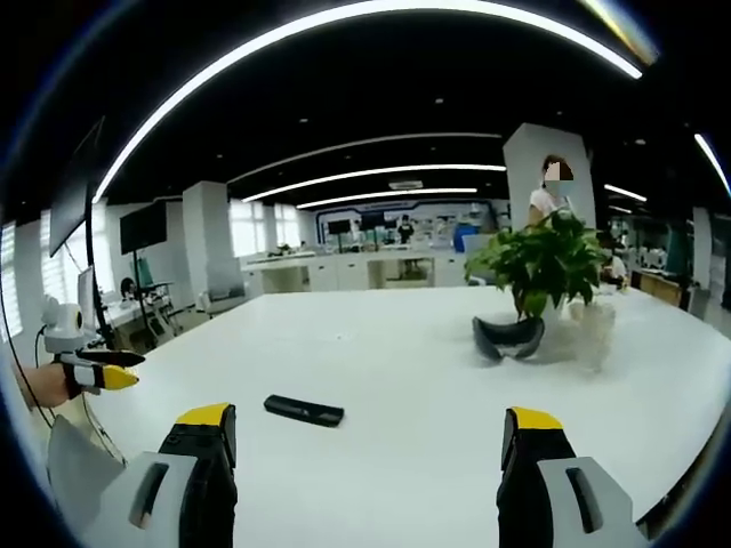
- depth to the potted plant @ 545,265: 39.8 centimeters
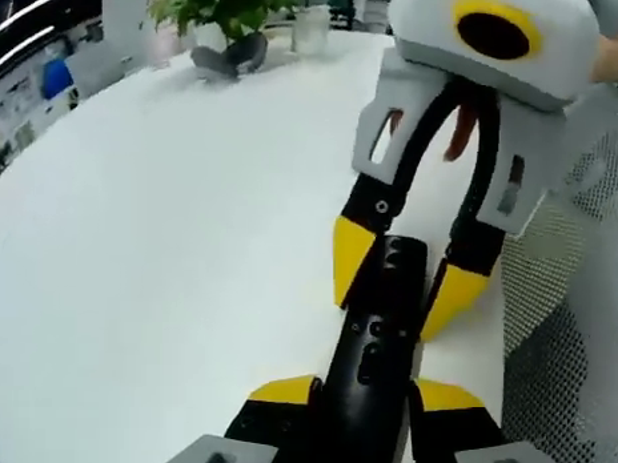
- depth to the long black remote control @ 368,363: 12.2 centimeters
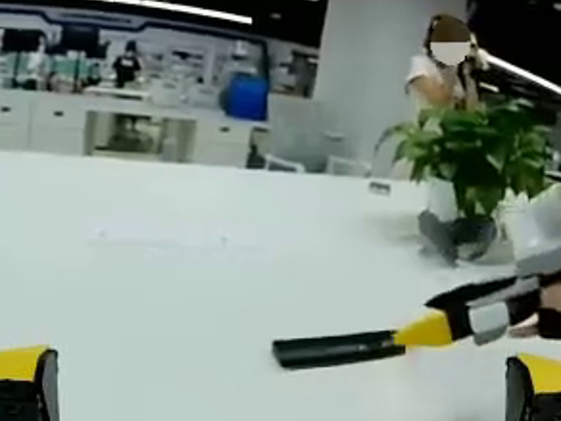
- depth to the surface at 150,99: 290.6 centimeters
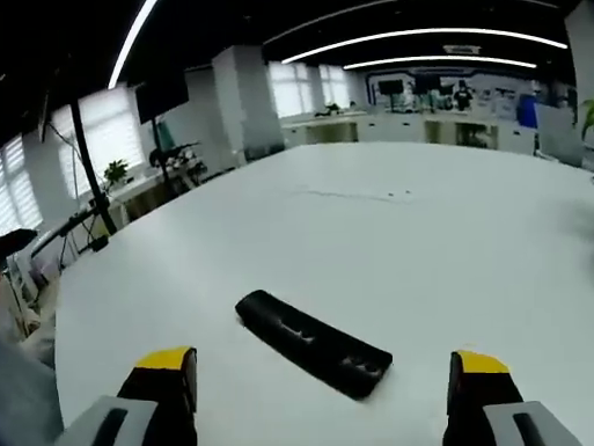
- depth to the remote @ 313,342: 16.8 centimeters
